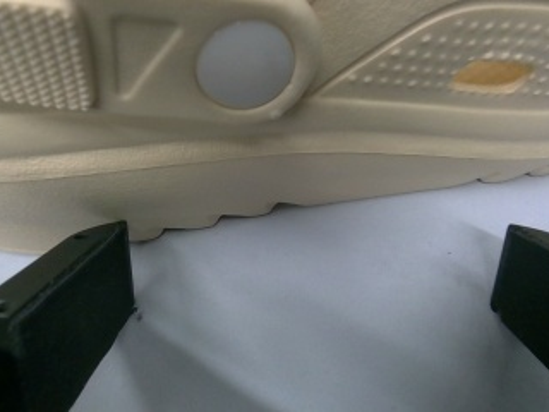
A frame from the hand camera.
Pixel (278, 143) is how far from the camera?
3.3 inches
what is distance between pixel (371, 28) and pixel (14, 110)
2.5 inches
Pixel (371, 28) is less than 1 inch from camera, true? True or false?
False
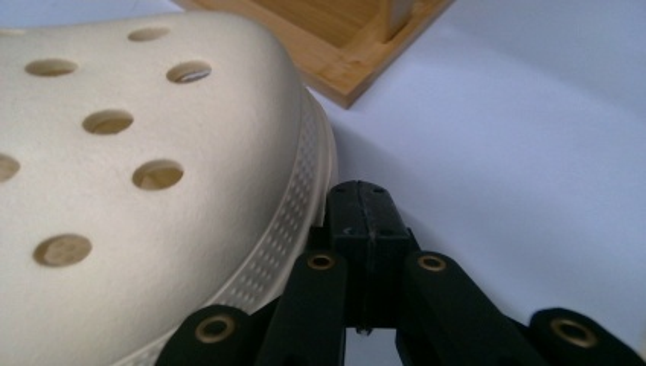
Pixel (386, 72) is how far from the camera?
6.2 inches
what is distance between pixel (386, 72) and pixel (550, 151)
3.1 inches
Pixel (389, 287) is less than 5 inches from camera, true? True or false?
True
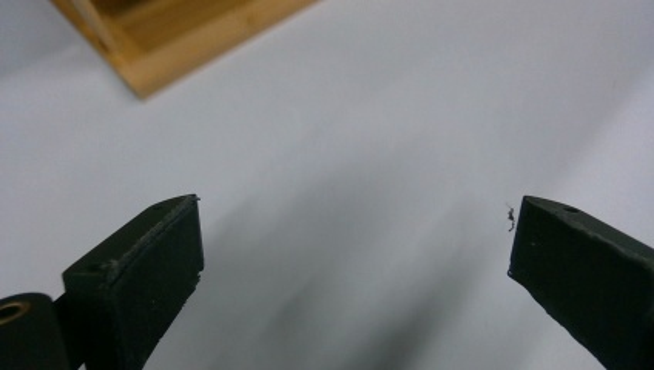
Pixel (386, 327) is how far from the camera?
5.1 inches
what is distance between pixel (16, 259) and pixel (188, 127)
3.7 inches
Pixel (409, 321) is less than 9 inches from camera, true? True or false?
True
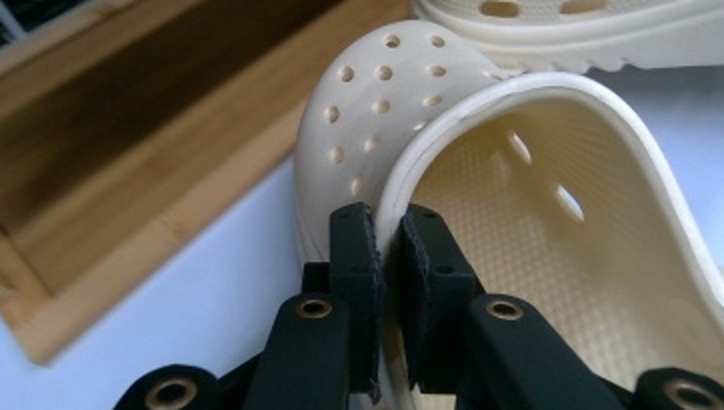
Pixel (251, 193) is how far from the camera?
9.1 inches
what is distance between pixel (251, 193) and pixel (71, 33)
8.4 inches
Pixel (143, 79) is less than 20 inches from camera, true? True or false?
True
